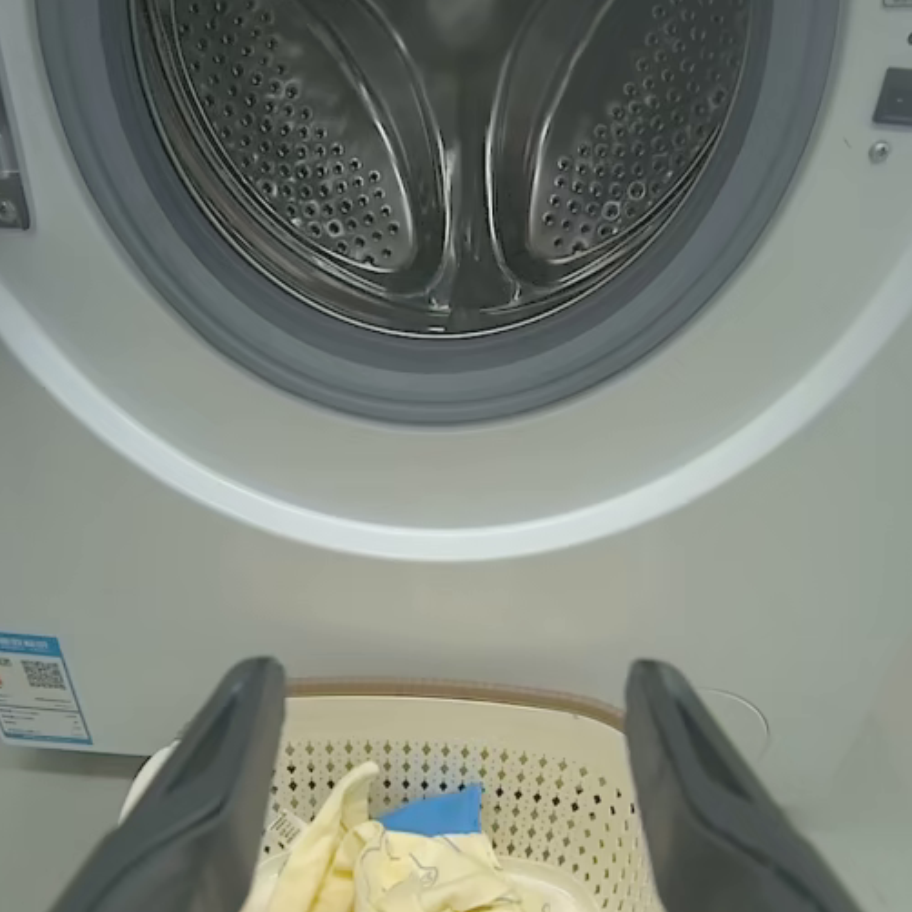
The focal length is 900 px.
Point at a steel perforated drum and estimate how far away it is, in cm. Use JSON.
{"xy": [462, 120], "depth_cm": 40.3}
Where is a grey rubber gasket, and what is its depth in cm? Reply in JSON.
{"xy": [453, 384], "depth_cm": 45.4}
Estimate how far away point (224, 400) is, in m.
0.465
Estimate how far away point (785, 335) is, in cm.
42.0
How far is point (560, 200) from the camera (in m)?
0.419
